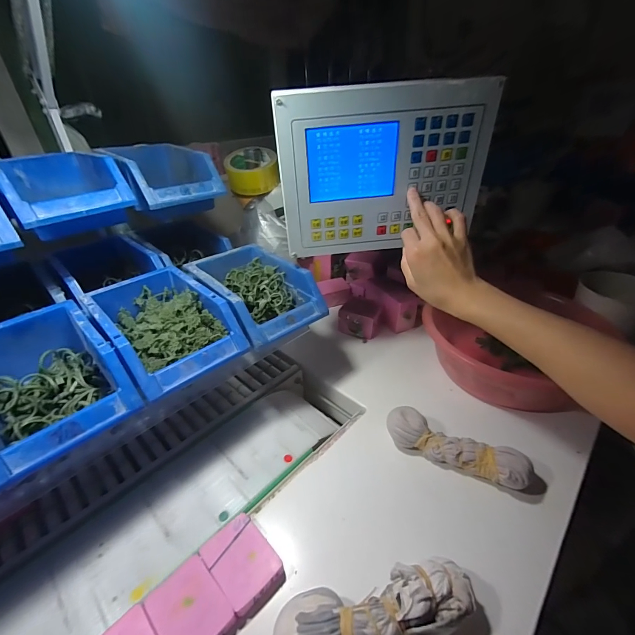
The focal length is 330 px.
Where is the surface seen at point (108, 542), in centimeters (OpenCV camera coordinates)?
(-21.7, 23.4, 34.0)

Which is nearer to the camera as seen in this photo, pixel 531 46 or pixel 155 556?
pixel 155 556

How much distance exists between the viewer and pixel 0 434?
1.000ft

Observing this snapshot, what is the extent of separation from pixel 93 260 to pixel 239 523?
0.44 m

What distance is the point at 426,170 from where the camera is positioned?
405 mm

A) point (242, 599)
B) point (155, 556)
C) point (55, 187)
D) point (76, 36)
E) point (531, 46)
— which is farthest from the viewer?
point (531, 46)

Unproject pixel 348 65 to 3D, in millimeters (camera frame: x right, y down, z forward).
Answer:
(122, -978, 1304)

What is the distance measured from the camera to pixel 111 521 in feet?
1.18

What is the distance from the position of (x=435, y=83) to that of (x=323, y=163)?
13.8 cm

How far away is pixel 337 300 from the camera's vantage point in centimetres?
71.8

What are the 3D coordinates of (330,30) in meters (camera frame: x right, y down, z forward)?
(0.047, -1.033, 1.211)

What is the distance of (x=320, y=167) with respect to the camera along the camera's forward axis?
389 mm

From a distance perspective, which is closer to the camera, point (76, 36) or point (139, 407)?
point (139, 407)

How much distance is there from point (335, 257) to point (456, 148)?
0.36 metres

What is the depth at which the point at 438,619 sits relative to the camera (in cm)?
26.3

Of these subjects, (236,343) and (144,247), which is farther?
(144,247)

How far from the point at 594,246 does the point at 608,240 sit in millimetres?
23

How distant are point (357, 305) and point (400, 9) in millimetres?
1298

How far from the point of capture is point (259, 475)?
15.62 inches

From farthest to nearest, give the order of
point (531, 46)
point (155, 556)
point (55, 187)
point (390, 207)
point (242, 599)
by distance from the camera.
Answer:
point (531, 46), point (55, 187), point (390, 207), point (155, 556), point (242, 599)

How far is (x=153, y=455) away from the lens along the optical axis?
43.1 cm

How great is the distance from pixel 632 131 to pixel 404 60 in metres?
0.94

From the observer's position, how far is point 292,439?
434mm
